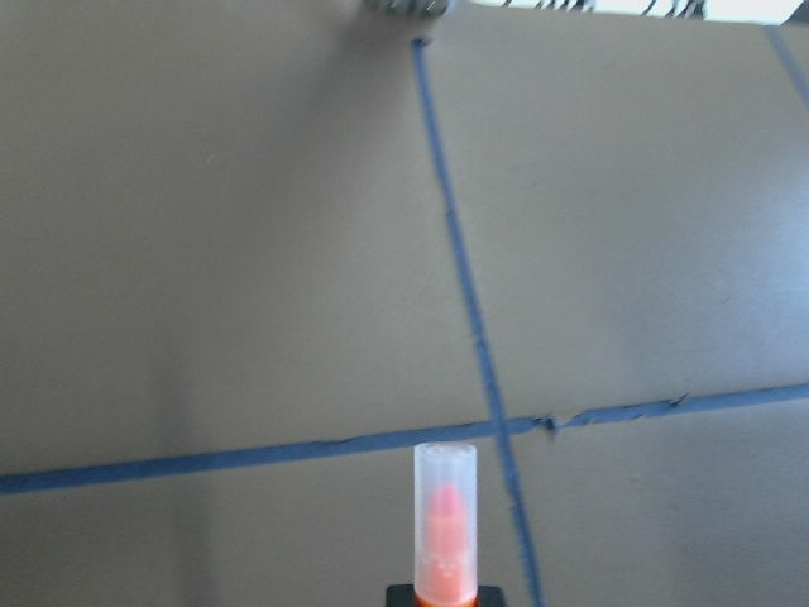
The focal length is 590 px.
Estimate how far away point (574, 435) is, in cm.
37.3
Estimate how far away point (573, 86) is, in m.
0.533
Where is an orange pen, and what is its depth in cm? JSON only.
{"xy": [445, 464], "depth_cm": 15.6}
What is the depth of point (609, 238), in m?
0.457
